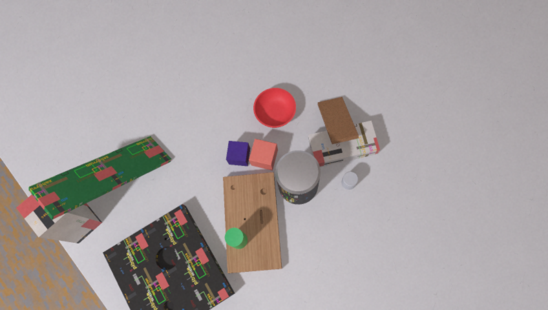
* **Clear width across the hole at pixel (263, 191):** 1.2 centimetres
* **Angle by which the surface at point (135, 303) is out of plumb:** 90 deg
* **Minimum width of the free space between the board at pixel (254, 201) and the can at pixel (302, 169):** 0.6 centimetres
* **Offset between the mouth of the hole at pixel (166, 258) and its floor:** 1.4 centimetres
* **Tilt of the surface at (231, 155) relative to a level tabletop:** 0 deg
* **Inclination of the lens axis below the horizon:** 74 deg
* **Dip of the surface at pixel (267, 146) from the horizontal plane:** 0 deg
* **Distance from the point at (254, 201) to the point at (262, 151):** 9.3 centimetres
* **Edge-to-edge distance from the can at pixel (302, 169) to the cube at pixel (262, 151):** 1.9 centimetres
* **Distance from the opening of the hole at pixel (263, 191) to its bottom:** 0.5 centimetres
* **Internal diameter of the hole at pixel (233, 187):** 0.9 centimetres
